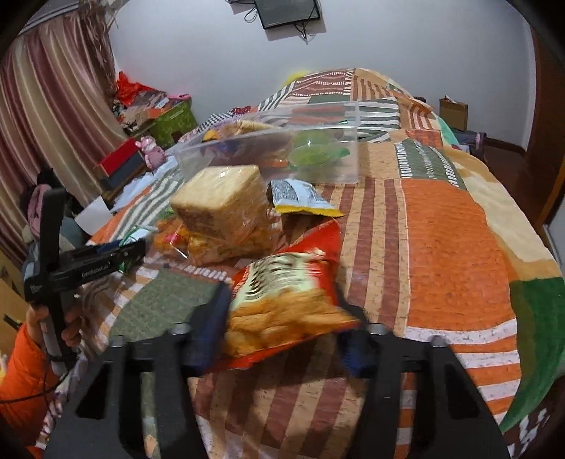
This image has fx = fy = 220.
Camera distance of point (308,111)? Use a full sentence. Point (308,111) appears at a camera distance of 41.4 cm.
Check which of point (214,203) and point (305,275) is farther from the camera. Use a full sentence. Checking point (214,203) against point (305,275), the farther from the camera turns out to be point (214,203).
Does point (231,181) lie farther from the camera than point (289,218)? Write 1 for yes and 0 for no. 0
Estimate the camera's range to point (460,274). Use a full sentence. From the viewpoint of this photo, point (460,274) is 12.4 cm away.
Calculate the distance from point (289,218) to point (460,274). Use a full sentence. Point (289,218) and point (460,274) are 16.7 cm apart.
Give an estimate of the distance between point (214,203) and point (308,111). Use a full sentence. Going straight from point (214,203) to point (308,111) covers 37.8 cm.
What's the distance to point (217,268) from the camera position? Use a full sentence. Point (217,268) is at a depth of 19.0 cm.
How far from point (217,268) is point (231,181)? Tell me briefly. Straight-line distance, point (231,181) to point (217,268): 7.9 cm.
